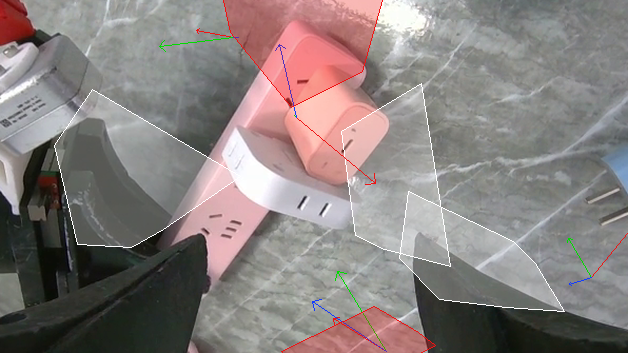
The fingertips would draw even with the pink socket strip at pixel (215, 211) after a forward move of 6.9 centimeters.
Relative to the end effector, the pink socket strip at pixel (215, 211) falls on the left.
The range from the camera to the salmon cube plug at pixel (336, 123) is 18.8 centimeters.
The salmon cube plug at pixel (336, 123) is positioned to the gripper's right.
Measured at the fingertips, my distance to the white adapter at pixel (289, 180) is 4.2 centimeters.
